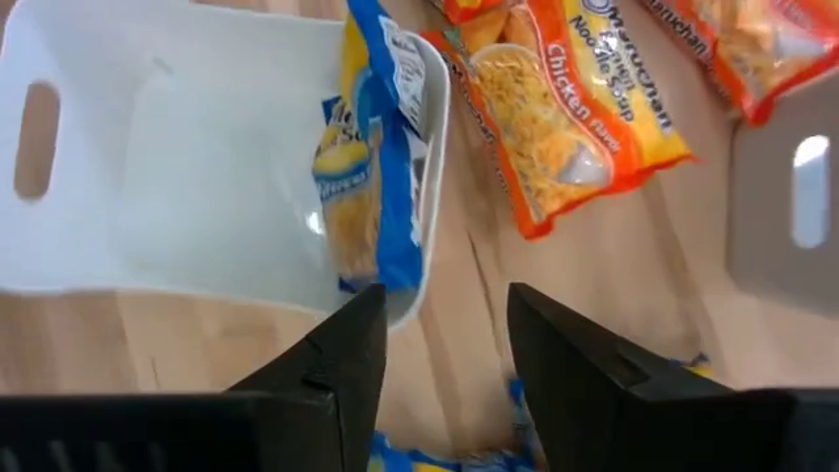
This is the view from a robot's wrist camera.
* **in-plane offset from the tool axis to the orange Maruchan packet @ <581, 135>:** Right: 7.9 cm; up: 2.5 cm.
* **jaw tips to the orange Maruchan packet @ <581, 135> forward along the gripper's pointing direction:** 14.5 cm.
